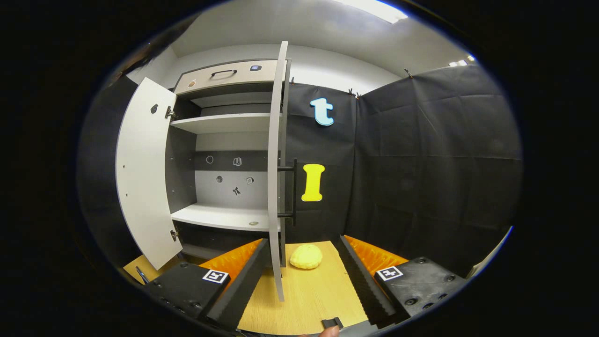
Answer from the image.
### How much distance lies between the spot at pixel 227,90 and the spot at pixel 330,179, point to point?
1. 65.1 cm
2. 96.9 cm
2

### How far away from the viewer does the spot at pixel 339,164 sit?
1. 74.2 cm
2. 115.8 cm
2

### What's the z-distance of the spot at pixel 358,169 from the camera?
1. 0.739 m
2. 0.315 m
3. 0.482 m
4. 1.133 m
4

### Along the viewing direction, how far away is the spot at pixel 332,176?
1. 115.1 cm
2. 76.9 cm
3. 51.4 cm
1

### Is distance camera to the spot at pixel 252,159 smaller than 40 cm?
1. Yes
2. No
2

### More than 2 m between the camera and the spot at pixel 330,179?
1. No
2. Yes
1

